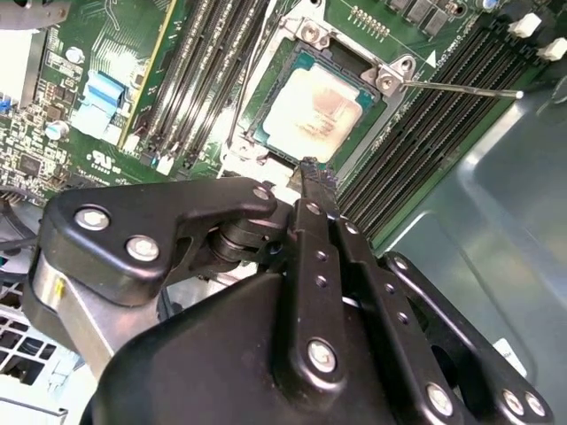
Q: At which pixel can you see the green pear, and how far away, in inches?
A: No green pear in view, so I can't say.
